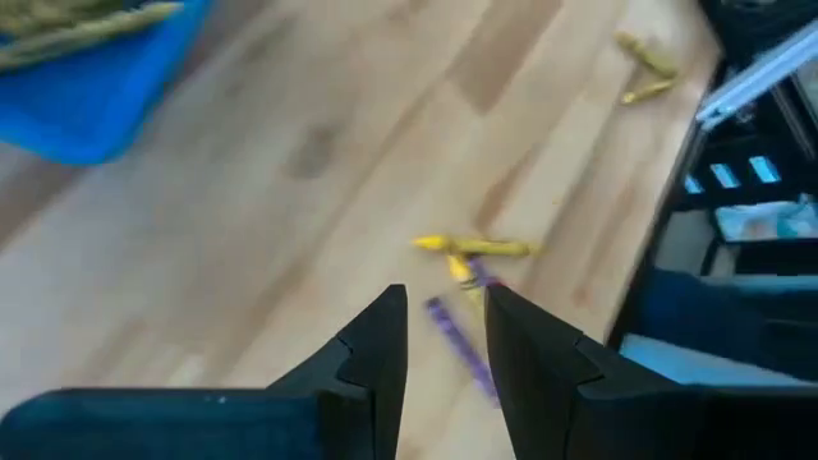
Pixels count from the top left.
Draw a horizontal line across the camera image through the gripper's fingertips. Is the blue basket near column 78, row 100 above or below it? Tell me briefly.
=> In the camera image, the blue basket near column 78, row 100 is above the gripper's fingertips.
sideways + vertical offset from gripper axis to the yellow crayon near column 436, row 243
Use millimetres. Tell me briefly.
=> Go 4 mm to the right and 33 mm down.
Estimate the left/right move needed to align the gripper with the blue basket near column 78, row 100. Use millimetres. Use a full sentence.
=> The side offset from the fingertips to the blue basket near column 78, row 100 works out to 146 mm to the left.
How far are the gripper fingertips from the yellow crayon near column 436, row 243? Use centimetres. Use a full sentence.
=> The gap from the gripper tips to the yellow crayon near column 436, row 243 is around 13.5 cm.
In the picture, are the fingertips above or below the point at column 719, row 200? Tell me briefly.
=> The fingertips appear below the point at column 719, row 200 in the picture.
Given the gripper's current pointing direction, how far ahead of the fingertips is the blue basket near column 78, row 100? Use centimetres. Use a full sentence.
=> Counting only the direction the gripper points, the blue basket near column 78, row 100 is ahead of the jaw tips by 7.8 cm.
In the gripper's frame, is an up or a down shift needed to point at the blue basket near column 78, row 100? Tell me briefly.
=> You'd move up.
